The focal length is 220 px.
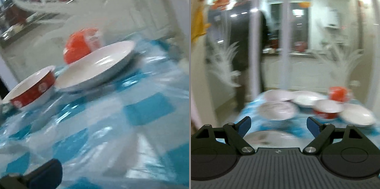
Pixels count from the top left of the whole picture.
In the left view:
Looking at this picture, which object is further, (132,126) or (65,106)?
(65,106)

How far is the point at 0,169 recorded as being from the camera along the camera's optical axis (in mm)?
307

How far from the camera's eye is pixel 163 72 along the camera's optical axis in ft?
0.98

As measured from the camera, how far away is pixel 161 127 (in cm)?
20.9

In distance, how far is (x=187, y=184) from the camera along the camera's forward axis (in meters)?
0.14

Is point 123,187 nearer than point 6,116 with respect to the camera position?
Yes

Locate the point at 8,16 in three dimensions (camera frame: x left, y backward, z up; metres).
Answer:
(0.289, -0.660, 0.255)

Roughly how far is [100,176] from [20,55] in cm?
62.0

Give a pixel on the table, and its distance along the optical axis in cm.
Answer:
(136, 115), 24.9 cm

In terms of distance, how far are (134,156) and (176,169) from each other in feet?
0.15

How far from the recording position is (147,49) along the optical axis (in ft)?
1.35

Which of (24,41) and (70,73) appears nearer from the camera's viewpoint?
(70,73)

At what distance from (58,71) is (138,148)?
1.500ft

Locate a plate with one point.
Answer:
(97, 68)

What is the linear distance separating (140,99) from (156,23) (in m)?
0.47

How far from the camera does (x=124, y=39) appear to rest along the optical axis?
0.58 meters

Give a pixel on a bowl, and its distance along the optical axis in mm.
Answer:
(33, 92), 404 mm

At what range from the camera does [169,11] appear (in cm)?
64.2

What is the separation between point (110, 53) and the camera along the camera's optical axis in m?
0.47

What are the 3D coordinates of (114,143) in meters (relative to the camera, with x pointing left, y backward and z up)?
(-0.021, -0.227, -0.050)
